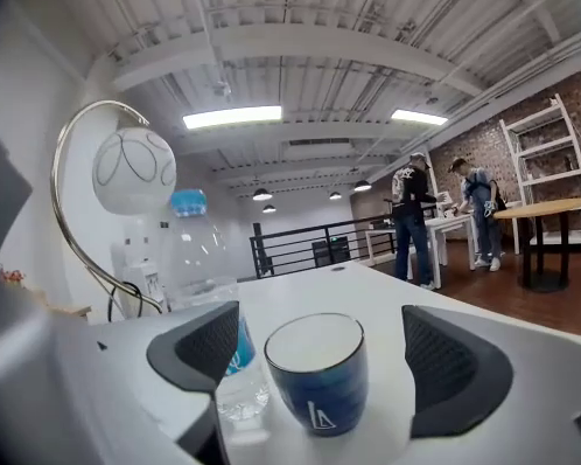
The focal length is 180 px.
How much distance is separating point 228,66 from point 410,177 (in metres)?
2.532

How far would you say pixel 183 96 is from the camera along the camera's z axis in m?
1.984

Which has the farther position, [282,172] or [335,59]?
[282,172]

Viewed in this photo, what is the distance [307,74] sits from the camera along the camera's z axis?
188.0 cm

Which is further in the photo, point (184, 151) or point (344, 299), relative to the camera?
point (184, 151)

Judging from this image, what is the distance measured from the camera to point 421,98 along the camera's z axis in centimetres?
220.0

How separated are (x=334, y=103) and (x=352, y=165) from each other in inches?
99.17

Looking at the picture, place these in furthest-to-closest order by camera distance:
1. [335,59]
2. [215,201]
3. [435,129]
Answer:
[215,201]
[435,129]
[335,59]

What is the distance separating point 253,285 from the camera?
0.726 m

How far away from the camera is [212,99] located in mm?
2181

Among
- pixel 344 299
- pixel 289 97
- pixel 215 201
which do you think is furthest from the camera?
pixel 215 201

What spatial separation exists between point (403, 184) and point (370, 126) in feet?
7.930

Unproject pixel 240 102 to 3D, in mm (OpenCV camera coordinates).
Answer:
(-839, -1977, 2334)

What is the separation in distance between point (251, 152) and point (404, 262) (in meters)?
3.953

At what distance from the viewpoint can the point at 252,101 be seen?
2348 millimetres

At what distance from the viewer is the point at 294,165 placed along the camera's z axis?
4.845 m

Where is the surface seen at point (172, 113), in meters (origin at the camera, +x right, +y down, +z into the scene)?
(-1.964, -1.807, 2.275)

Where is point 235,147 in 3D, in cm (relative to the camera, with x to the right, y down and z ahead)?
(-130.0, -187.5, 372.6)

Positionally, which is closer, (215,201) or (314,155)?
(314,155)

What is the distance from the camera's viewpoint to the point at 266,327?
1.216 feet

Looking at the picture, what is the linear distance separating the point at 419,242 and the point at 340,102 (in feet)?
8.647

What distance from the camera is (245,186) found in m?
5.328

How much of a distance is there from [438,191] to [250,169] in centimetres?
514.5
